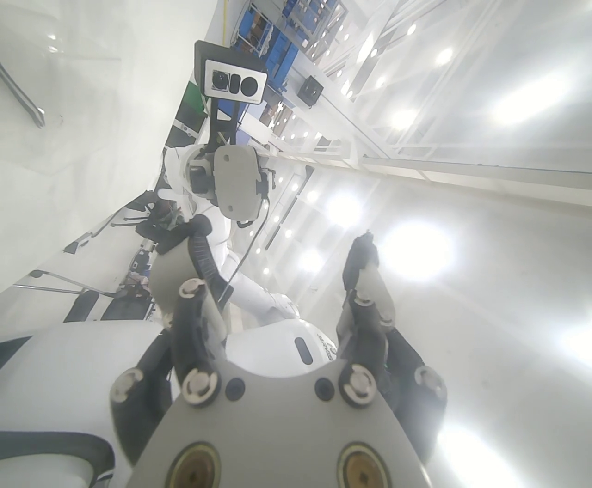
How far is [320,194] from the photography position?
4.889 m

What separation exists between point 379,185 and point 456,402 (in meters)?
2.919

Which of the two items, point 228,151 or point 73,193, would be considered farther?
point 73,193

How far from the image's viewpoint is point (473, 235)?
219.7cm

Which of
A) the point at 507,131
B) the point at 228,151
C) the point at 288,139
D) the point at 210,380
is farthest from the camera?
the point at 288,139

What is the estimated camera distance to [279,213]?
236.57 inches

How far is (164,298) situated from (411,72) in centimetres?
534.5

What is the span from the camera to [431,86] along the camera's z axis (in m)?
3.179

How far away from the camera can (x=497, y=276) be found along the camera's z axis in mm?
1895

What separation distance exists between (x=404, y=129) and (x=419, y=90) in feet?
2.509

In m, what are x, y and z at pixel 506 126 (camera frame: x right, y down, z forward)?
(2.220, -1.165, 2.070)

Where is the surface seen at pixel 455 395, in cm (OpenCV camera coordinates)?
(151.8, 135.8, 183.3)

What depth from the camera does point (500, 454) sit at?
4.769 ft

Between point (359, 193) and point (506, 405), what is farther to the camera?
point (359, 193)

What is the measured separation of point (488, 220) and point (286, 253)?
3.778m

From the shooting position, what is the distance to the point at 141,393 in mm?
67

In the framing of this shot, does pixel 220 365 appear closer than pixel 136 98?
Yes

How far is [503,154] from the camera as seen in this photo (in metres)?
1.982

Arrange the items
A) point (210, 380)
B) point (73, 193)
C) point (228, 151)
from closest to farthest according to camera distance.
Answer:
point (210, 380) < point (228, 151) < point (73, 193)

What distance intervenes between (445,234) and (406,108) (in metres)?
2.436

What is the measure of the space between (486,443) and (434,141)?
10.534 feet

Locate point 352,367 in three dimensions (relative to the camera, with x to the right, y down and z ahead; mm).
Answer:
(21, 40, 66)

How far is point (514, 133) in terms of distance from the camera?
6.444ft
